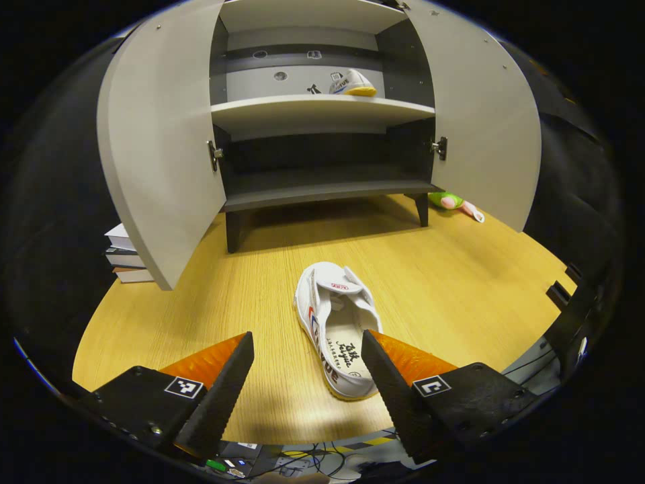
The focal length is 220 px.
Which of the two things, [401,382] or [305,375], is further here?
[305,375]

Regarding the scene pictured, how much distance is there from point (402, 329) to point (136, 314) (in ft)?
1.504

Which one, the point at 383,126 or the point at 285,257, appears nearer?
the point at 285,257

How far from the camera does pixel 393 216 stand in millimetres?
528

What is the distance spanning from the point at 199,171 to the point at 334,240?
304 mm

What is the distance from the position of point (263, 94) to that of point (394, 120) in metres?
0.362

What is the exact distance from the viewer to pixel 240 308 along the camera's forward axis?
30.8 centimetres

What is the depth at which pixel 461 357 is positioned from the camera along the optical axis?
199 mm

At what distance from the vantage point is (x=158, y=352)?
21.3cm

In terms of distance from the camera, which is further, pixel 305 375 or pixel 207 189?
pixel 207 189

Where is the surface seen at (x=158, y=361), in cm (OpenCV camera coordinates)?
(-24.0, 20.2, 19.8)

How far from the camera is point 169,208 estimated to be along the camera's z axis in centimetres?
17.4

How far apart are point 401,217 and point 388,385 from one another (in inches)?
19.37

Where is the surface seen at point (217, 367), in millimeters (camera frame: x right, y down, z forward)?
(-57, 78, 89)

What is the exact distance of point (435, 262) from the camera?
1.208ft

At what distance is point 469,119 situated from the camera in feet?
0.832

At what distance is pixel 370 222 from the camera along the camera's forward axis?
19.94 inches

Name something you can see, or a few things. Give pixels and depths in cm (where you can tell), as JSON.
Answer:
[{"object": "white shoe", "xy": [336, 328]}, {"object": "yellow sole", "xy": [364, 91], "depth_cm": 28.2}, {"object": "grey shoe cabinet", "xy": [321, 111], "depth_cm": 35.1}, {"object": "wooden table", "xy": [462, 290], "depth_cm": 30.2}]
